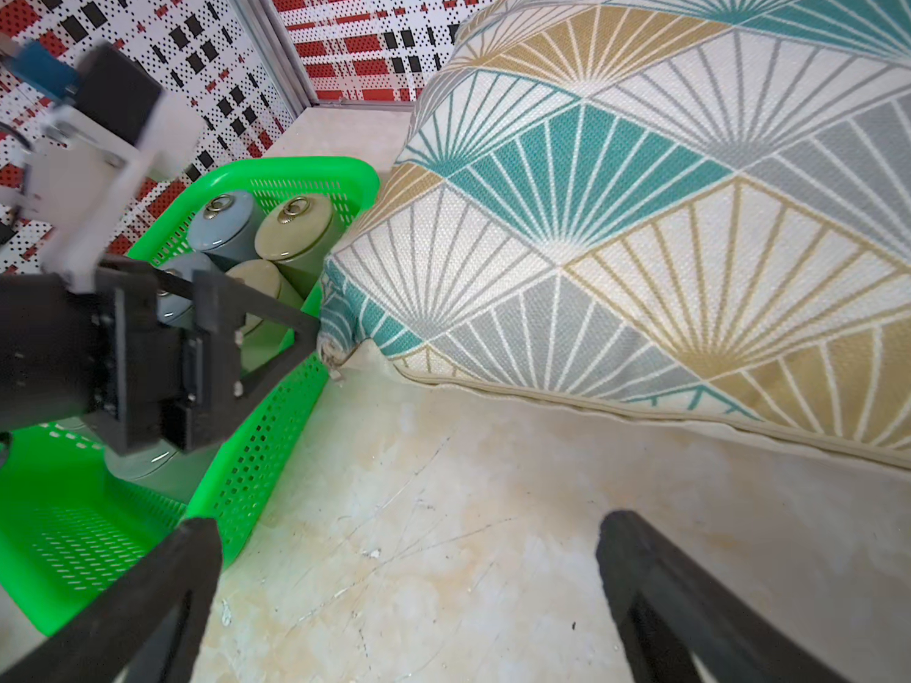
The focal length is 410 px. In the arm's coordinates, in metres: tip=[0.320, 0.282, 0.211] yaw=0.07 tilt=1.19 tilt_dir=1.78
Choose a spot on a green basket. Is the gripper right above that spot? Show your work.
Green basket: pixel (57, 527)
Spot straight below the gripper: (509, 633)
Error right in the picture ≈ -0.321 m
Error up in the picture ≈ 0.060 m
Picture right, in the arm's axes = (cos(yaw), sin(yaw)) = (cos(0.07), sin(0.07)) = (0.998, 0.070)
Picture up, in the arm's axes = (-sin(yaw), cos(yaw)) = (-0.070, 0.998)
Move = error right · picture right + error up · picture up = -0.321 · (0.998, 0.070) + 0.060 · (-0.070, 0.998) = (-0.325, 0.037) m
Target = tip + move = (0.320, 0.282) + (-0.325, 0.037) = (-0.005, 0.319) m
Distance to move = √((-0.325)² + 0.037²) = 0.327 m
Lined up (within 0.02 m)? 0.327 ≥ 0.02, so no
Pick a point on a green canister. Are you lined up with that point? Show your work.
Green canister: pixel (256, 272)
Spot straight below the gripper: (509, 633)
Error right in the picture ≈ -0.162 m
Error up in the picture ≈ 0.224 m
Picture right, in the arm's axes = (cos(yaw), sin(yaw)) = (cos(0.07), sin(0.07)) = (0.998, 0.070)
Picture up, in the arm's axes = (-sin(yaw), cos(yaw)) = (-0.070, 0.998)
Move = error right · picture right + error up · picture up = -0.162 · (0.998, 0.070) + 0.224 · (-0.070, 0.998) = (-0.177, 0.212) m
Target = tip + move = (0.320, 0.282) + (-0.177, 0.212) = (0.143, 0.494) m
Distance to move = √((-0.177)² + 0.212²) = 0.276 m
Lined up (within 0.02 m)? 0.276 ≥ 0.02, so no
